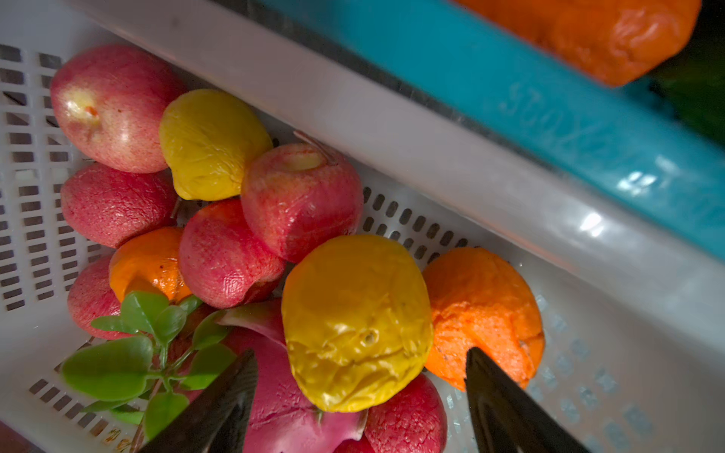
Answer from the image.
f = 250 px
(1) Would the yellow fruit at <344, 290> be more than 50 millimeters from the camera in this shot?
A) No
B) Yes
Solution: B
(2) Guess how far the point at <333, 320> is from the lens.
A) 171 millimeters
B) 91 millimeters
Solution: B
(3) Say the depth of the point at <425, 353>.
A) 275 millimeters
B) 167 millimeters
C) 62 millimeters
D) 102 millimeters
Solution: D
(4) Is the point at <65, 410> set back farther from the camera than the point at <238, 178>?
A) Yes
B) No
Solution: A
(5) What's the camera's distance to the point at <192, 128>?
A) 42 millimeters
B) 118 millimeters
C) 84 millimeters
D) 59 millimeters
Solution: B
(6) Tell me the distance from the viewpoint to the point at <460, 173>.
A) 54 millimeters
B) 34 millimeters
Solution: A
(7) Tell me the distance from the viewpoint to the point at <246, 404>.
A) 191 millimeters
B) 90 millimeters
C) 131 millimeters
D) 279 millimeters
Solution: B
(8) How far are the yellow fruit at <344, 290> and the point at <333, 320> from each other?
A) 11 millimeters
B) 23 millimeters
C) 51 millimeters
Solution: A
